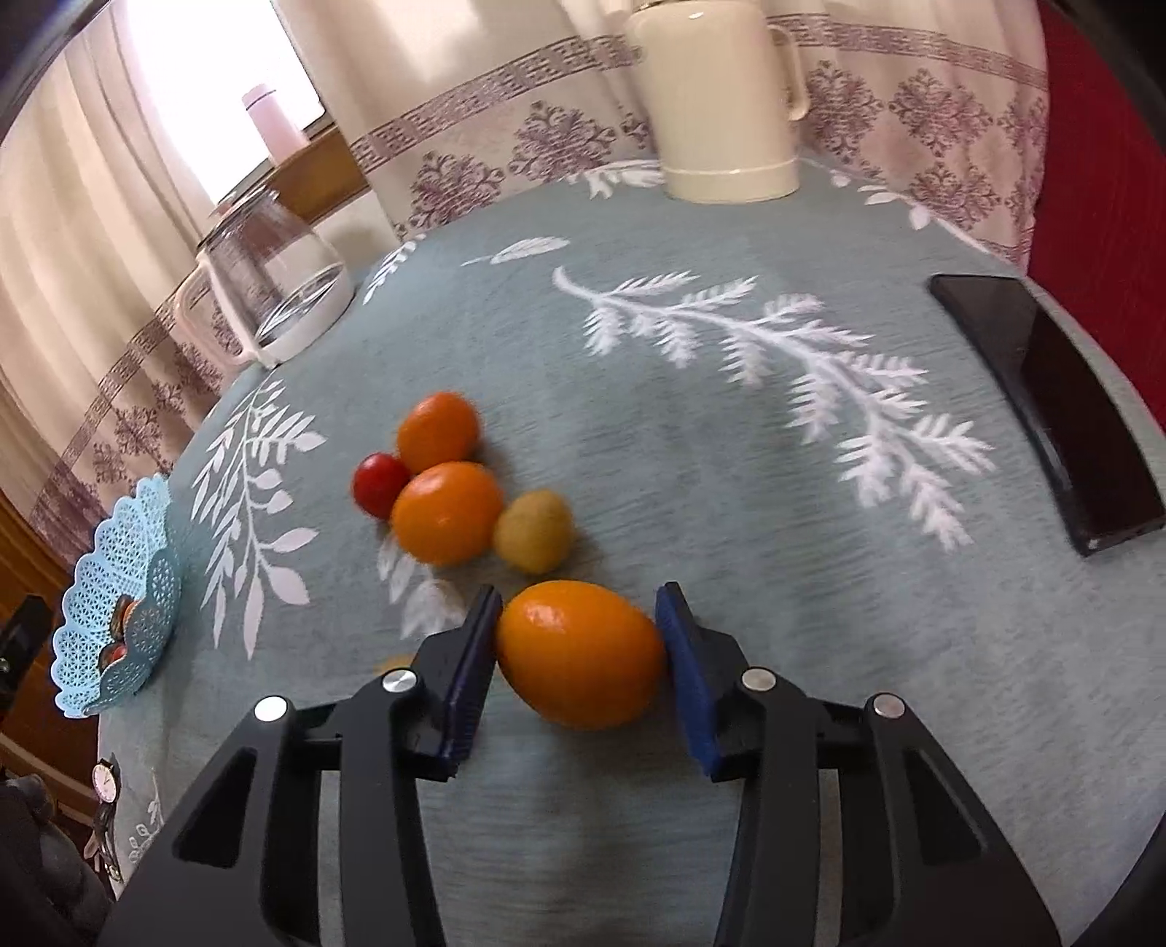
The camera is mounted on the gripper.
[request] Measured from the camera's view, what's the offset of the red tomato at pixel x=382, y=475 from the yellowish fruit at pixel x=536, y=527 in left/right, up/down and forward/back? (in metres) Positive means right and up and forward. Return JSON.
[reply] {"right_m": -0.072, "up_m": 0.017, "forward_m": 0.045}
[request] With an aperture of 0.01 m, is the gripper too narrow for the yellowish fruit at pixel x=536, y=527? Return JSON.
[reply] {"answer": true}
